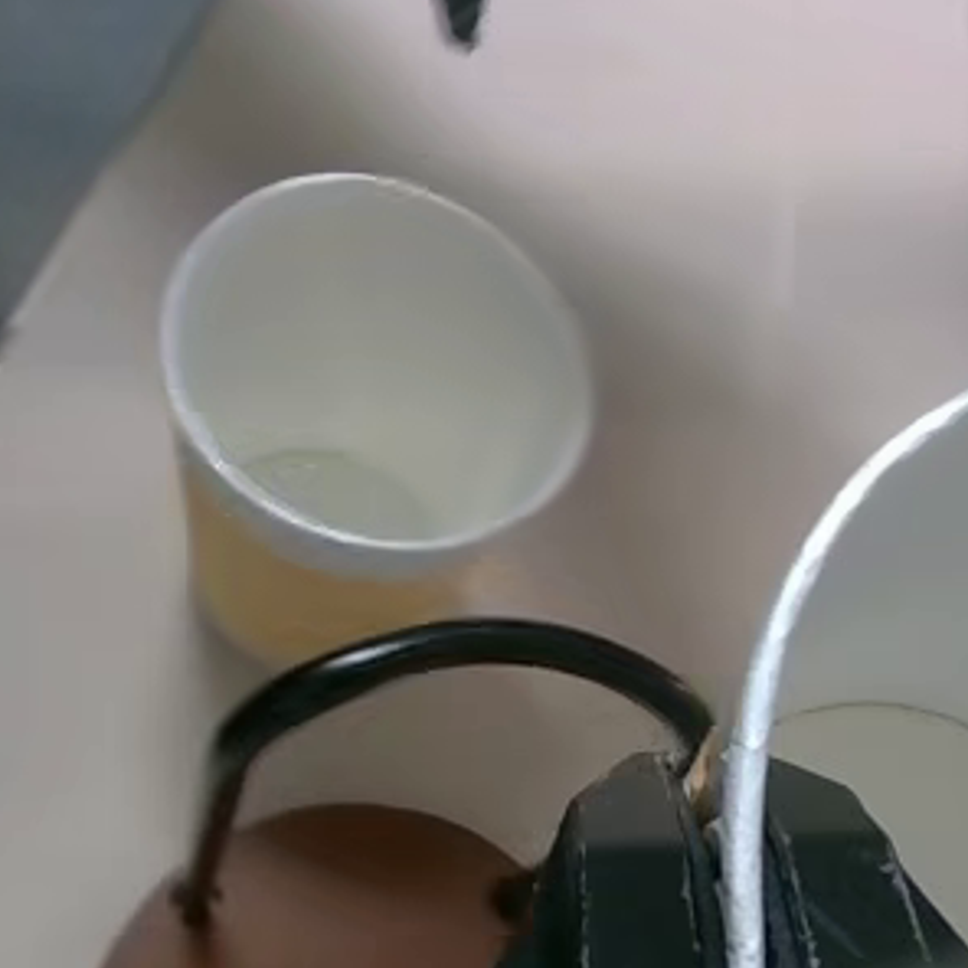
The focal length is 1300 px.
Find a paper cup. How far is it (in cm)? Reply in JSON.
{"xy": [377, 380], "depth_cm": 26.4}
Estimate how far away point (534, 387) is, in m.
0.242
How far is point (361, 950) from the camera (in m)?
0.256
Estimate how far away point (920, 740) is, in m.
0.139
